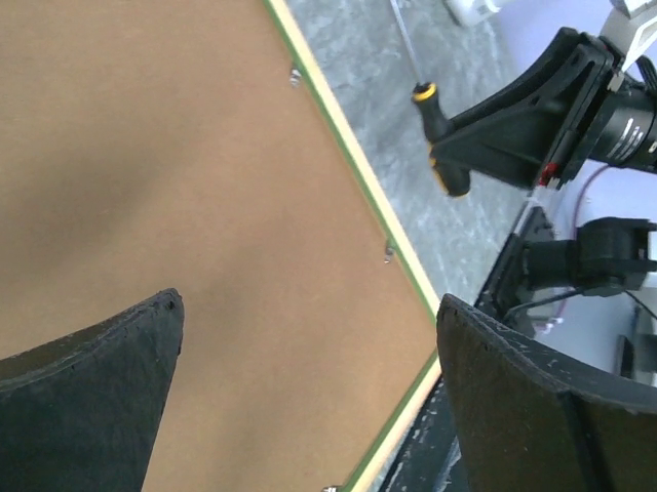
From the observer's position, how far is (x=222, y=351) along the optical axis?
0.304 metres

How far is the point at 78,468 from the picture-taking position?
0.087 meters

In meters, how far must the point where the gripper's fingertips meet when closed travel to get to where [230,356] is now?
0.180

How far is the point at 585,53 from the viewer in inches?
10.55

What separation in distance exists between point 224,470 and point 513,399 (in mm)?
265

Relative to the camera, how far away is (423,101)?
1.069ft

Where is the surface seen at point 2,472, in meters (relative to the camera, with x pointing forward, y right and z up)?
(0.067, -0.050, -0.035)

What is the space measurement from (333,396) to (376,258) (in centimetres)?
13.0

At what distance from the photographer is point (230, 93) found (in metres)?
0.328

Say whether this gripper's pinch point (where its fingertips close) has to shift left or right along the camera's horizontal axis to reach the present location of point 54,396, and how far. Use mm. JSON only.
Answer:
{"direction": "left", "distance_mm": 43}

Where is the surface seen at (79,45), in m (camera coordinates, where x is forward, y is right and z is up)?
(0.264, -0.150, 0.121)

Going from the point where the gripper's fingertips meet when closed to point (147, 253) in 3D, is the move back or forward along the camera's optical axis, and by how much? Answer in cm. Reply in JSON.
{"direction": "forward", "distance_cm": 12.8}

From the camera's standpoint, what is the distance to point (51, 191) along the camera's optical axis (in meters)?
0.247

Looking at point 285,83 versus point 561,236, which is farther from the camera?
point 561,236

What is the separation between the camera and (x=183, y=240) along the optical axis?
11.56 inches

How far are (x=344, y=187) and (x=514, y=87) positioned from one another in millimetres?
155

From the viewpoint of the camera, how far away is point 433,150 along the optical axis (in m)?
0.341

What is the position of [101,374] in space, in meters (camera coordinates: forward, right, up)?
(0.095, -0.049, -0.028)

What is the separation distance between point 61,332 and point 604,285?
0.529 meters

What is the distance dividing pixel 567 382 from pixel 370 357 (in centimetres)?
33.4

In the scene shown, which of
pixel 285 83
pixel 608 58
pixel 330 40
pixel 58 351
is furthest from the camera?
pixel 330 40

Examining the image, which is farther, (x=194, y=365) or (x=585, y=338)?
(x=585, y=338)

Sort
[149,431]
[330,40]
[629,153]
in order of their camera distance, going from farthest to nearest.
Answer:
[330,40] > [629,153] > [149,431]

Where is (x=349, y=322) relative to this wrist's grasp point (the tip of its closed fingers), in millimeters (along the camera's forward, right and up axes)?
(239, 25, -48)

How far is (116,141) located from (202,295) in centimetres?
11.1

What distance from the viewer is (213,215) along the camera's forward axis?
1.015 feet

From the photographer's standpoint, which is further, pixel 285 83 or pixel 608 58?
pixel 285 83
